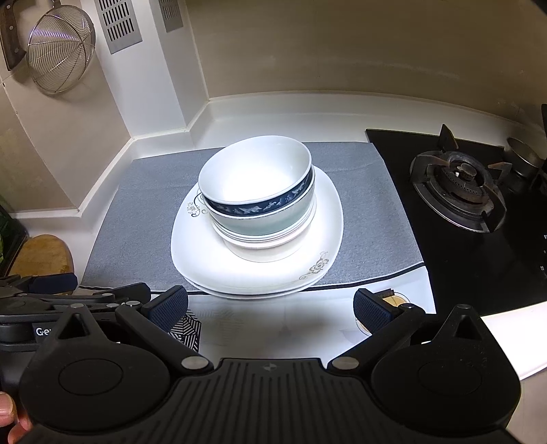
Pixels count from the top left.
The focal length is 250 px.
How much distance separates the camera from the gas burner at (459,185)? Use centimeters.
around 32.0 centimeters
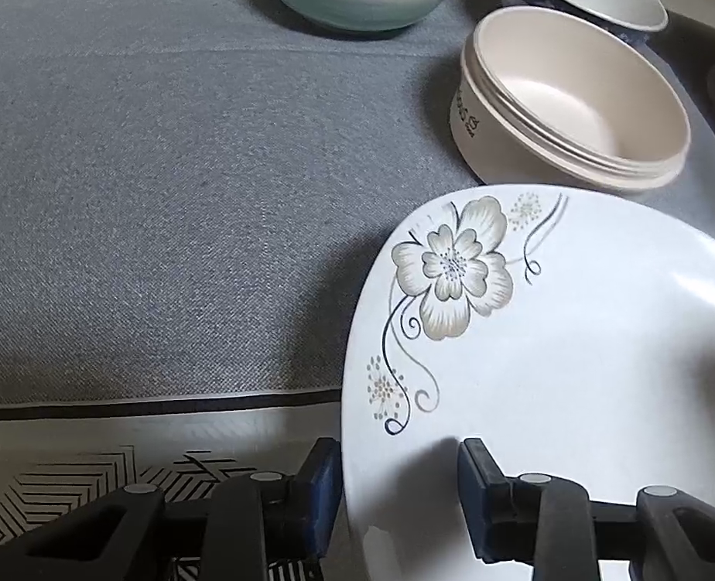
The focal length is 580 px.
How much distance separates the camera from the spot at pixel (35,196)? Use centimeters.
around 22.6 centimeters
